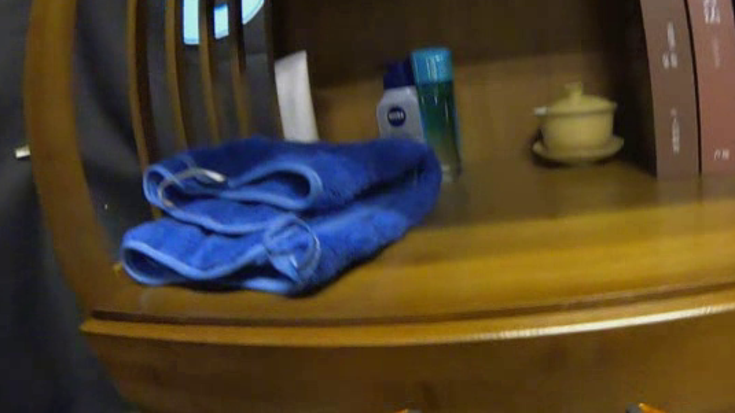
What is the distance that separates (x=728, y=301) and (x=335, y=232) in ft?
0.592

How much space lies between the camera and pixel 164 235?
0.264 metres

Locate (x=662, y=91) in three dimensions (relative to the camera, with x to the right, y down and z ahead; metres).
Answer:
(0.209, -0.105, 0.270)

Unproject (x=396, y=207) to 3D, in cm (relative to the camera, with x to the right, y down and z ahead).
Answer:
(1.8, 0.1, 27.9)

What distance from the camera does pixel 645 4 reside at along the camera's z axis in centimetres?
25.5

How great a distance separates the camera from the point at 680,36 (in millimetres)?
251

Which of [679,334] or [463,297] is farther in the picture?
[463,297]

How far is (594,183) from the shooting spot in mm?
311

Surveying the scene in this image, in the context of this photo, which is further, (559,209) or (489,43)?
(489,43)

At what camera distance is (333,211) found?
9.79 inches

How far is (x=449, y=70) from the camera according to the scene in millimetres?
412

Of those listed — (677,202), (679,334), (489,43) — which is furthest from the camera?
(489,43)

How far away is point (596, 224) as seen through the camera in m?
0.220

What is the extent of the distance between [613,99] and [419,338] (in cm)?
40.6

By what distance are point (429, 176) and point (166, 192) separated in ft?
0.628

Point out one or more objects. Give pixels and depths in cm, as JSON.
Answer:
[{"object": "countertop", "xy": [625, 249], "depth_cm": 18.0}, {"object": "lidded cup", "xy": [577, 122], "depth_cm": 36.0}, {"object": "folded blue towel", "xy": [282, 213], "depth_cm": 24.2}]

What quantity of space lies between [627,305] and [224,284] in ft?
0.660

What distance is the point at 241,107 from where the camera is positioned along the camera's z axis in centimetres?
45.8
